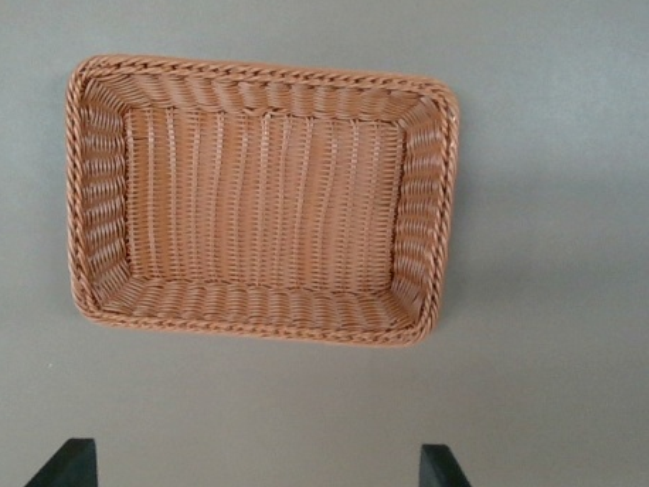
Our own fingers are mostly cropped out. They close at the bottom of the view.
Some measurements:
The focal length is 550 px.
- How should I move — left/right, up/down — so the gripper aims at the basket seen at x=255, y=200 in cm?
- Shift it 2.8 centimeters to the left and 9.4 centimeters up.
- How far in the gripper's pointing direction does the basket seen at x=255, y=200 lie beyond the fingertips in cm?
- The basket seen at x=255, y=200 is 39.6 centimeters ahead.
